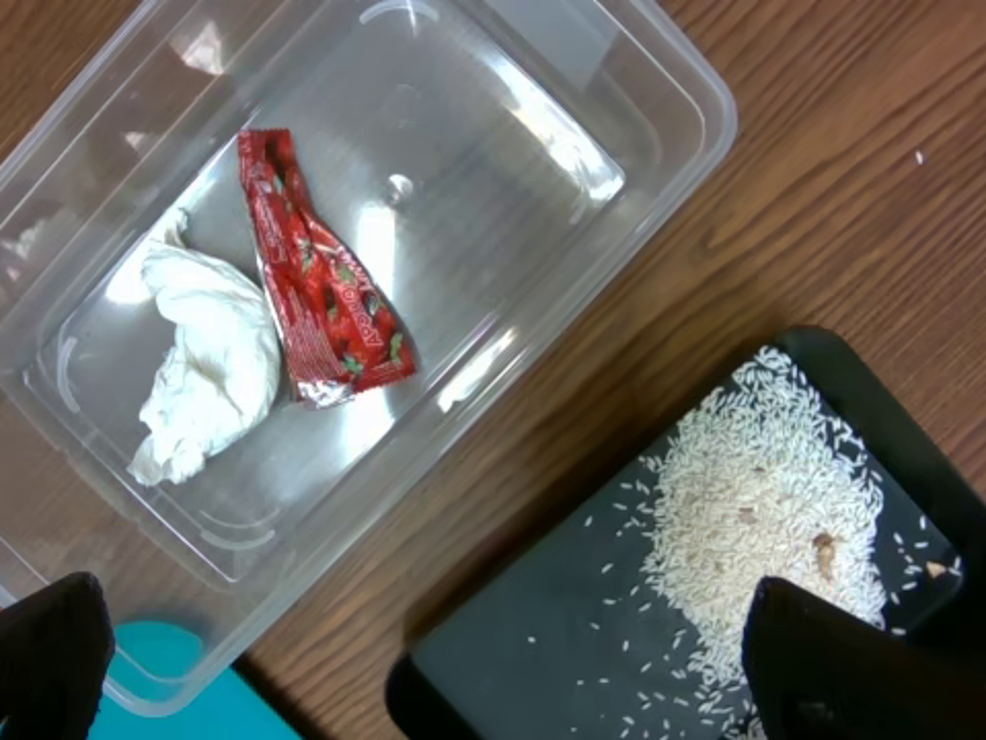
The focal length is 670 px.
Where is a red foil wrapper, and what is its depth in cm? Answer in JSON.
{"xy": [350, 352], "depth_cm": 31.3}
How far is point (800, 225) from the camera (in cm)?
32.9
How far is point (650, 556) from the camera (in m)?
0.344
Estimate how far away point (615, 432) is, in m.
0.342
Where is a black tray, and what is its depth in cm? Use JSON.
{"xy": [500, 679], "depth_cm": 35.4}
